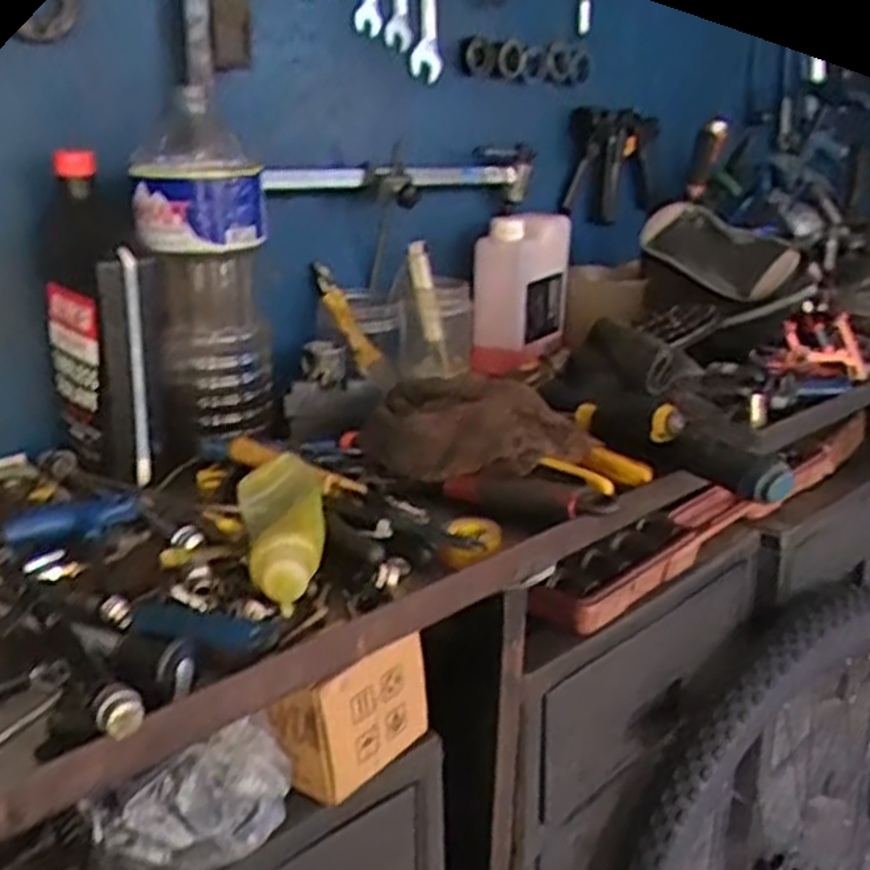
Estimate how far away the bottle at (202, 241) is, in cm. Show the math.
Opposite edges: (186, 86), (224, 436)
Actual size ≈ 29.7 cm
Size in the image = √((224 - 186)² + (436 - 86)²) = 352 px
Focal length ≈ 890 px
Depth = focal length × actual size / size in the image = 890 × 29.7 / 352 = 75.1 cm
